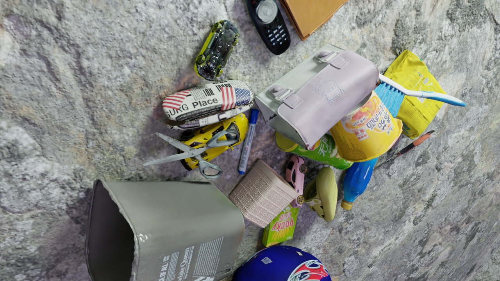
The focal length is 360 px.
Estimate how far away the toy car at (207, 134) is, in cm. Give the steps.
Edge pixels: (180, 160), (248, 126)
Actual span parallel to the image plane ≈ 14.3 cm
Span in pixels = √((248 - 180)² + (160 - 126)²) = 76 px
Depth = focal length · actual span / span in pixels = 360 · 14.3 / 76 = 67.7 cm
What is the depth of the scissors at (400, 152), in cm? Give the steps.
Edge pixels: (374, 169), (434, 131)
Actual span parallel to the image plane ≈ 20.2 cm
Span in pixels = √((434 - 374)² + (169 - 131)²) = 71 px
Depth = focal length · actual span / span in pixels = 360 · 20.2 / 71 = 102.4 cm
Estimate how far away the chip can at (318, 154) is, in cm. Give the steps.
Edge pixels: (274, 137), (353, 163)
Actual span parallel to the image plane ≈ 18.7 cm
Span in pixels = √((353 - 274)² + (163 - 137)²) = 83 px
Depth = focal length · actual span / span in pixels = 360 · 18.7 / 83 = 81.1 cm
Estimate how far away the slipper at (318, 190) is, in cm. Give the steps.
Edge pixels: (328, 166), (324, 220)
Actual span parallel to the image plane ≈ 13.4 cm
Span in pixels = √((328 - 324)² + (220 - 166)²) = 54 px
Depth = focal length · actual span / span in pixels = 360 · 13.4 / 54 = 89.3 cm
